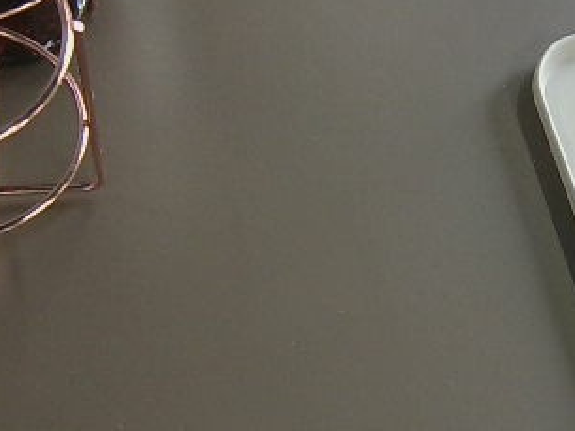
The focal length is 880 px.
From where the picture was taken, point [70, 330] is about 0.360 m away.
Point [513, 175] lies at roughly 0.415 m from the camera.
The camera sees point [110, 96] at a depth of 0.402 m.
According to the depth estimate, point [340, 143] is 0.409 m from the camera.
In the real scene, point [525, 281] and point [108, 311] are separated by 0.182 m, point to point.
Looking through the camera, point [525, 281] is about 0.394 m away.
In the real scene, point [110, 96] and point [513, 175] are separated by 0.190 m, point to point.
